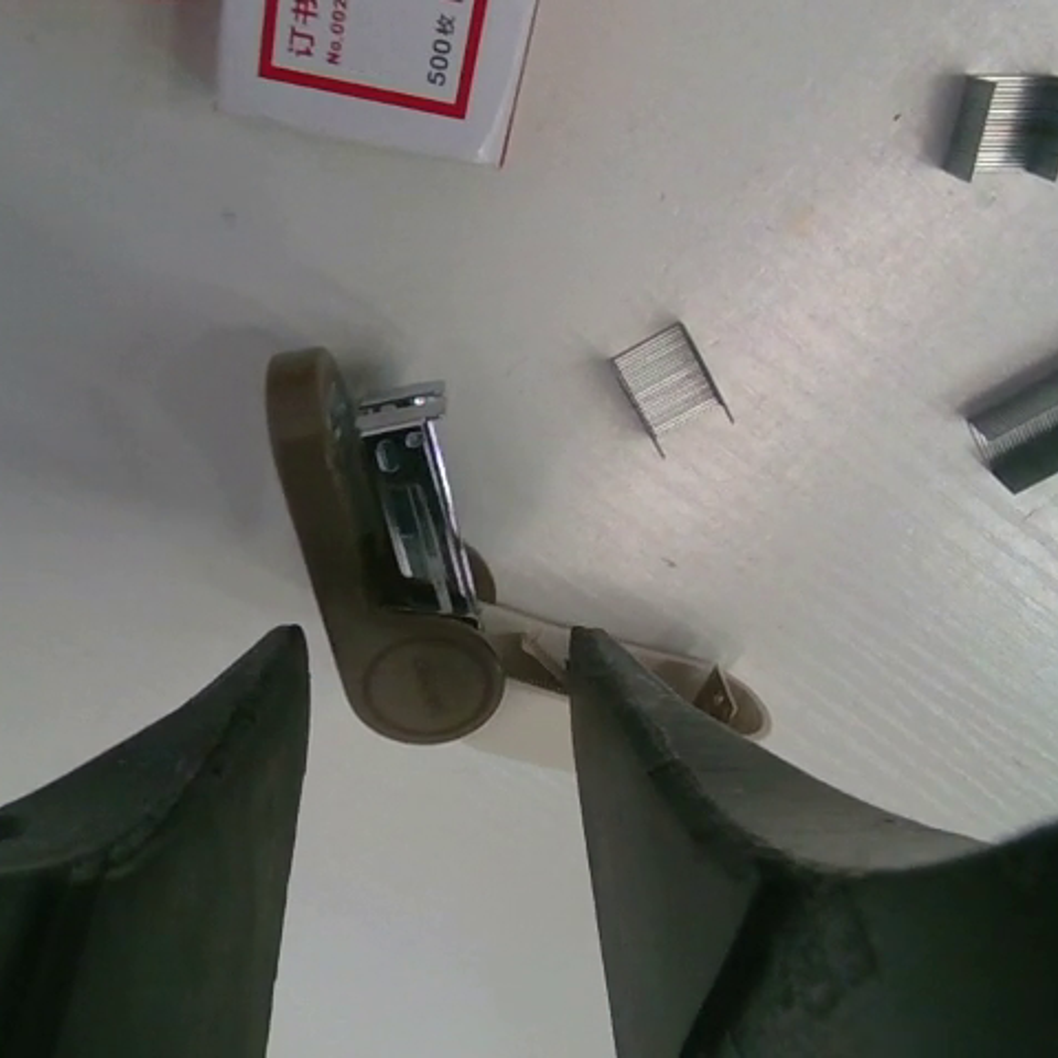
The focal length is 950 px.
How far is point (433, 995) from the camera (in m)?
0.240
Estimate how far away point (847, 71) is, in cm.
13.1
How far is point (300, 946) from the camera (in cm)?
23.0
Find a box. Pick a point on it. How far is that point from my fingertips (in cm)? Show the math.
Where the fingertips would meet: pixel (437, 647), depth: about 14.9 cm
Box: pixel (382, 71), depth: about 11.9 cm
Ahead = object depth - fingertip depth = 11.9 - 14.9 = -3.0 cm
Right of the fingertips: about -0.7 cm
Down from the fingertips: about -7.6 cm
Distance = sqrt(ahead^2 + right^2 + down^2) = sqrt((-3.0)^2 + (-0.7)^2 + (-7.6)^2) = 8.2 cm
